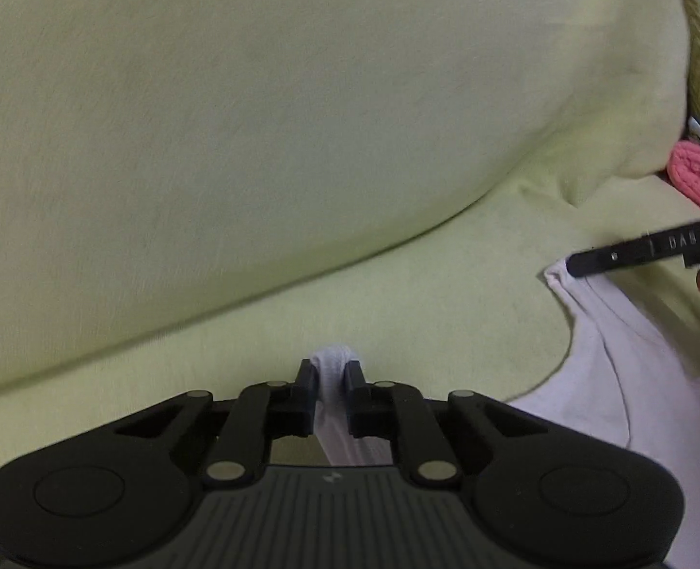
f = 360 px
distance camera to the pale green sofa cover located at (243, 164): 14.7 cm
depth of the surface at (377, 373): 19.6 cm
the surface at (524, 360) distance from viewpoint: 20.5 cm
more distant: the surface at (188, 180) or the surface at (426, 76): the surface at (426, 76)
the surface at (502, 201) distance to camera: 35.2 cm
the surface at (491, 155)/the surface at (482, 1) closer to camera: the surface at (482, 1)
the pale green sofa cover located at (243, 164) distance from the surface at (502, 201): 29.6 cm
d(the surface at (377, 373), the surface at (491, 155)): 18.5 cm
